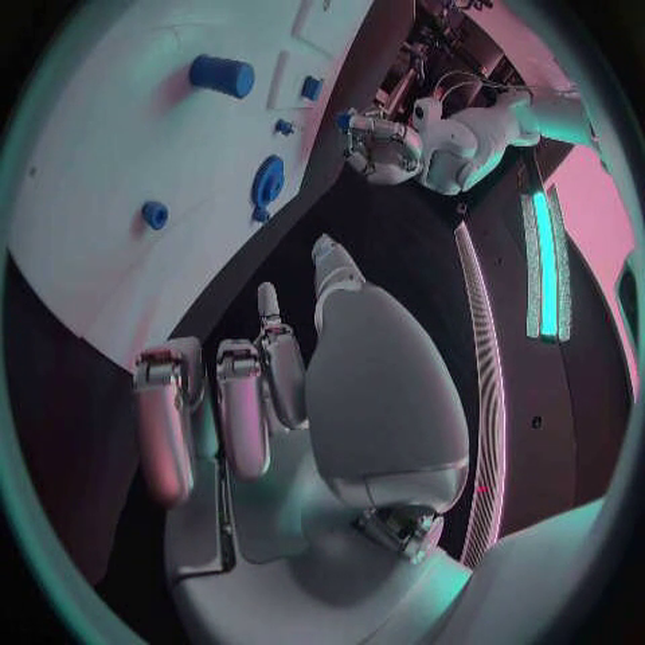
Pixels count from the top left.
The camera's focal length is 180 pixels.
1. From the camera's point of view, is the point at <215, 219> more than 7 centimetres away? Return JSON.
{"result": true}
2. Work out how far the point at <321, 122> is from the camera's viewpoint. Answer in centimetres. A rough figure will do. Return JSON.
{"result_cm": 25}
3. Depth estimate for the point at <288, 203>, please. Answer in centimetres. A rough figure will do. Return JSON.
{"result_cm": 34}
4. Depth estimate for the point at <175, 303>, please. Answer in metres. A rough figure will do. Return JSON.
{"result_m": 0.16}
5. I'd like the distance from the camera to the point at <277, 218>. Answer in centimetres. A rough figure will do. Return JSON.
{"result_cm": 33}
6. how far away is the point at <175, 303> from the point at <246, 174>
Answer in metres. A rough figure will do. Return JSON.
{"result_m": 0.14}
